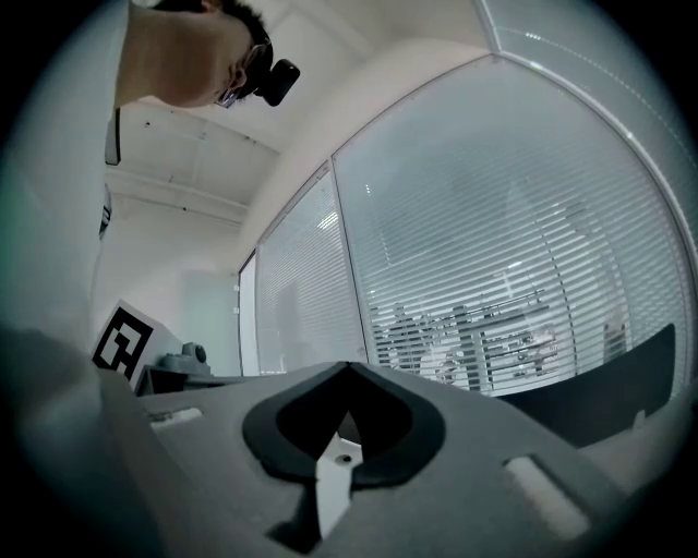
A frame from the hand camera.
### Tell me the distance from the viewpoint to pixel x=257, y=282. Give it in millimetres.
Maybe 1482 millimetres.

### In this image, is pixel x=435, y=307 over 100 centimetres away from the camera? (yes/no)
No.

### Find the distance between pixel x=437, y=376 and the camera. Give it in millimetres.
Close to 418 millimetres.

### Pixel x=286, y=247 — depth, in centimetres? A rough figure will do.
I'd estimate 117 centimetres.

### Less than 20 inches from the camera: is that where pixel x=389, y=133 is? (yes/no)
No.

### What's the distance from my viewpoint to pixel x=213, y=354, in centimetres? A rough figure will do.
Its depth is about 164 centimetres.

